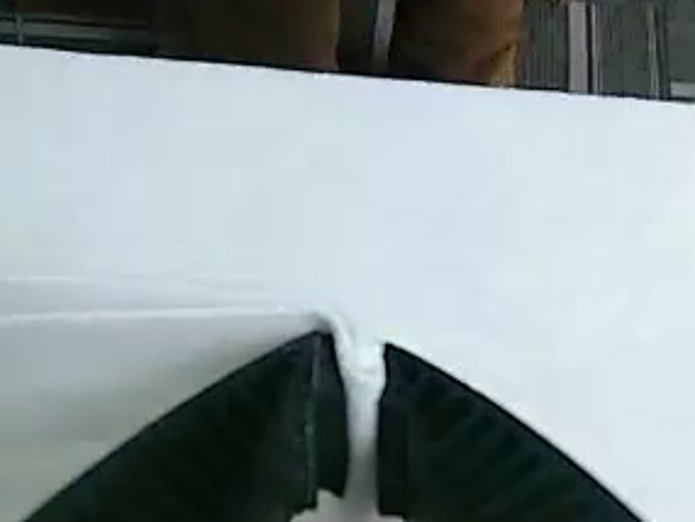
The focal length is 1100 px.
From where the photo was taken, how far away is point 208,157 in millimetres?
392

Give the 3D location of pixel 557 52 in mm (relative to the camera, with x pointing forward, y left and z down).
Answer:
(1383, -268, -267)

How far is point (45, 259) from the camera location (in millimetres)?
374

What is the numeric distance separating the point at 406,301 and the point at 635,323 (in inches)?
2.93

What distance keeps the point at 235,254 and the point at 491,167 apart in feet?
0.31

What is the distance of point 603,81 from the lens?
1.36 m

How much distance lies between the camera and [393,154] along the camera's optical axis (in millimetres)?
389

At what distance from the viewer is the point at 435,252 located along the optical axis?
36.8cm

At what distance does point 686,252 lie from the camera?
36.4 cm

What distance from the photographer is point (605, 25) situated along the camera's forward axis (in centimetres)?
139.8

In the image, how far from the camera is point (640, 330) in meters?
0.35

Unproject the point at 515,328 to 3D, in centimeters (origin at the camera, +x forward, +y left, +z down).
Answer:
(35.3, -5.4, 2.2)

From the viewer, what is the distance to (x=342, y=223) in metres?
0.38

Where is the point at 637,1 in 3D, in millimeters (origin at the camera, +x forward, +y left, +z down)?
(1414, -381, -341)

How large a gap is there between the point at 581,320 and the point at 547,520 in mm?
258
